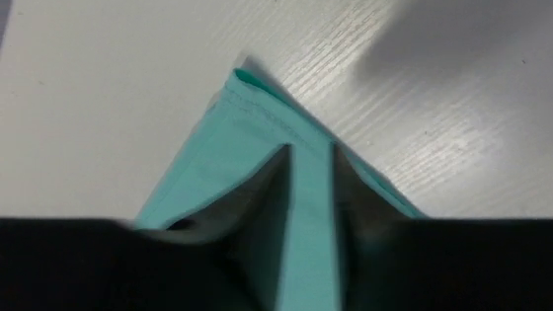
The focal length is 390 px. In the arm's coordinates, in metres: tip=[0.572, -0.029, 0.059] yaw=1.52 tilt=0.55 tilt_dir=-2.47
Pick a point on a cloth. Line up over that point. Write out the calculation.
Cloth: at (253, 118)
Going straight down, the gripper lands at: (344, 112)
Offset right in the image ≈ -0.049 m
Offset up in the image ≈ -0.013 m
Image right, in the arm's axes = (cos(yaw), sin(yaw)) = (cos(1.52), sin(1.52)) = (0.051, 0.999)
Image up, in the arm's axes = (-sin(yaw), cos(yaw)) = (-0.999, 0.051)
Move = offset right * image right + offset up * image up = -0.049 * (0.051, 0.999) + (-0.013) * (-0.999, 0.051) = (0.010, -0.050) m
Target = tip + move = (0.572, -0.029) + (0.010, -0.050) = (0.582, -0.079) m
Length of the move = sqrt(0.010^2 + (-0.050)^2) = 0.051 m
Lined up before moving (within 0.02 m)? 0.051 >= 0.02, so no
